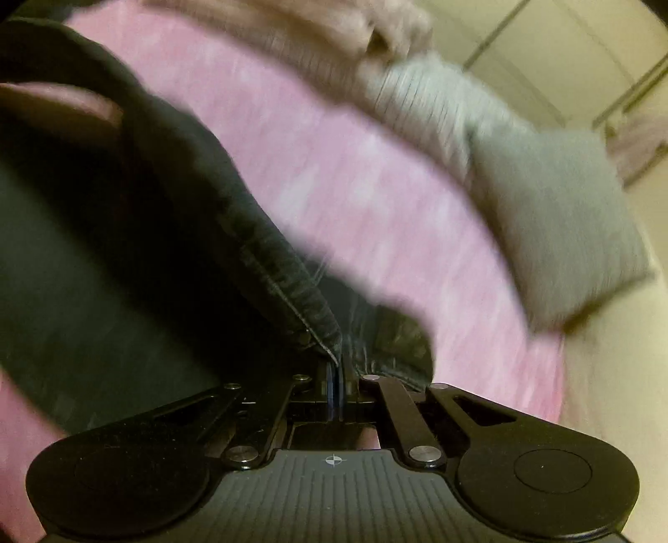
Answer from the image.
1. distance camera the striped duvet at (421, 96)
0.490 meters or so.
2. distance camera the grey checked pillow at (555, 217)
0.428 meters or so.
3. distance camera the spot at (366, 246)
0.372 meters or so.
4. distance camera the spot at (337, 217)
0.373 meters or so.
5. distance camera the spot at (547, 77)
1.077 meters or so.
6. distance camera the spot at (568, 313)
0.446 meters or so.
